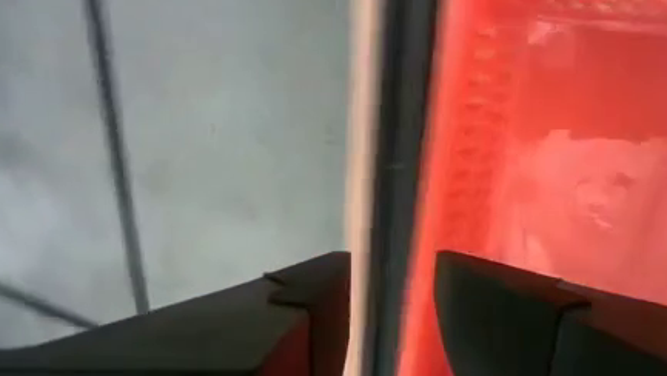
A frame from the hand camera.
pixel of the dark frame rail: <402, 93>
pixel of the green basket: Not visible
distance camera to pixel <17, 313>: 2.06 m
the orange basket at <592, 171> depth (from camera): 0.17 m
